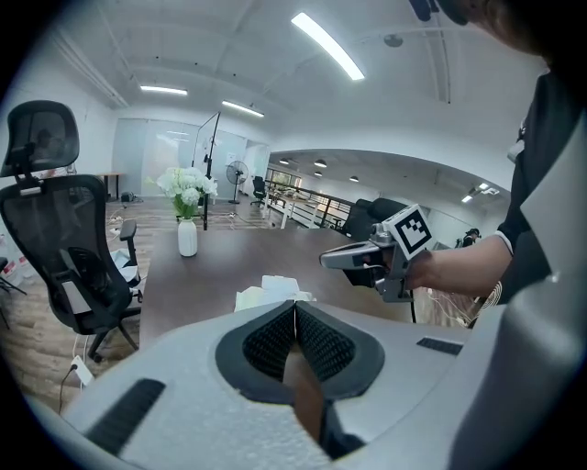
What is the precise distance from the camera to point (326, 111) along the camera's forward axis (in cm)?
295.2

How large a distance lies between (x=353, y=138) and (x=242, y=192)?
168.38 inches

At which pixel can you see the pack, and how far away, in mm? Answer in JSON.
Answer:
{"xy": [268, 293], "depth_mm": 292}

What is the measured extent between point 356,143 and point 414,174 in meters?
1.67

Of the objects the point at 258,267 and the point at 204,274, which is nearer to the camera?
the point at 204,274

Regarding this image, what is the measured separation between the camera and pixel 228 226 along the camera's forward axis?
2.72m

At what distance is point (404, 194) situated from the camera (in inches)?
114.50

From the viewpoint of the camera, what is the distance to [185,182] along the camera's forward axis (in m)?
0.29

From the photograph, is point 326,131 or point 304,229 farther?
point 326,131

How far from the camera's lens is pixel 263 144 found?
4.55 metres

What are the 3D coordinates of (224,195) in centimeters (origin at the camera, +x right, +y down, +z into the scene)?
(-232.1, -123.0, 434.0)

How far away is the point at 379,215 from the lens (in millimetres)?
944

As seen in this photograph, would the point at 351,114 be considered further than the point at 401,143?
Yes

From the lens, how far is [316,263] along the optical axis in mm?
575

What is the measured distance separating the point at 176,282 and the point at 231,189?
4765 mm

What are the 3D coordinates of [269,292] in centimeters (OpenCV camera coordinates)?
(-5.3, 13.5, 29.4)

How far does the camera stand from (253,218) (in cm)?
352.6

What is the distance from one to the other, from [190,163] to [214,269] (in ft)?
15.63
